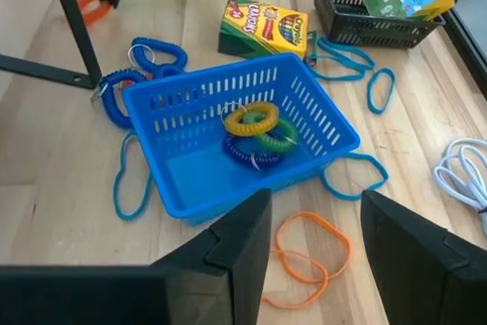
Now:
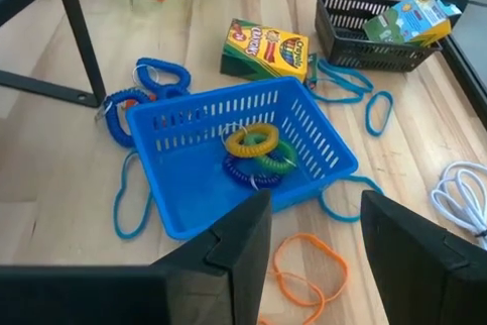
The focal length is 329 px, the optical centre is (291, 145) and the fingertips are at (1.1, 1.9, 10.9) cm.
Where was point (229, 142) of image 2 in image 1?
[228, 122]
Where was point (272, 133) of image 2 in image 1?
[272, 112]
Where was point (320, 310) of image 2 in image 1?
[323, 287]
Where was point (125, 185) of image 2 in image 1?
[124, 166]
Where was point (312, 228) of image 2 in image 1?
[314, 206]
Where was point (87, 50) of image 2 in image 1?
[79, 30]
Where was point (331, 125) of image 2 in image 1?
[332, 103]
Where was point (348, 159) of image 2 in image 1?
[350, 136]
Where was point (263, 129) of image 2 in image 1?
[263, 108]
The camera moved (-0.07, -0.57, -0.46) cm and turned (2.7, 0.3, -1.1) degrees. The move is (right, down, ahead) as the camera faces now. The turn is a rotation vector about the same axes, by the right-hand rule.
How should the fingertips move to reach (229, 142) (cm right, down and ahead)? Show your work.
Same point in image 1: (228, 122)
Lens distortion: small
Corrected for the turn = (228, 122) rotated by (-2.7, -0.3, 1.1) degrees = (227, 136)
Parallax in y = 136 - 142 = -6 px, too small to triangulate
Depth by eye ≈ 29.4 cm
Right of the camera = (x - centre x) · depth / focal length = (229 - 291) · 29.4 / 329 = -5.5 cm
Down from the camera = (y - centre y) · depth / focal length = (142 - 145) · 29.4 / 329 = -0.3 cm
From the fingertips = (right, down, depth) - fingertips = (-5.5, -0.3, 29.4) - (1.1, 1.9, 10.9) = (-6.6, -2.2, 18.5) cm
Is that point where the fingertips would close? no
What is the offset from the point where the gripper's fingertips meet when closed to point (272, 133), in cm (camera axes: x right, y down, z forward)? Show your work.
Same point in image 1: (272, 112)
Lens distortion: small
Corrected for the turn = (272, 112) rotated by (-2.7, -0.3, 1.1) degrees = (271, 127)
Parallax in y = 127 - 133 = -6 px, too small to triangulate
Depth by eye ≈ 30.4 cm
Right of the camera = (x - centre x) · depth / focal length = (272 - 291) · 30.4 / 329 = -1.8 cm
Down from the camera = (y - centre y) · depth / focal length = (133 - 145) · 30.4 / 329 = -1.1 cm
From the fingertips = (right, down, depth) - fingertips = (-1.8, -1.1, 30.4) - (1.1, 1.9, 10.9) = (-2.9, -3.0, 19.5) cm
Is that point where the fingertips would close? no
